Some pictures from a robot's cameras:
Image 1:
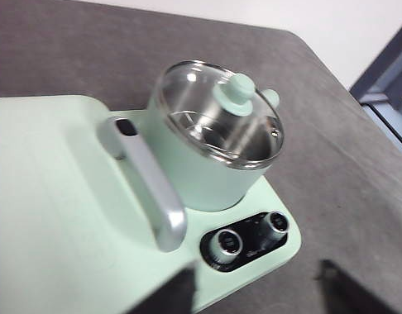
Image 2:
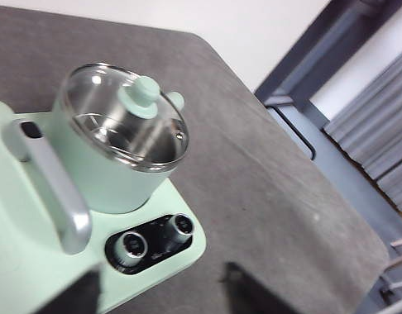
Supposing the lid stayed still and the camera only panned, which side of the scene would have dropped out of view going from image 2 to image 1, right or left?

right

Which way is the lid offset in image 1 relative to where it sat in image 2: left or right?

right

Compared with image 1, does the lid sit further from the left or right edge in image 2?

right

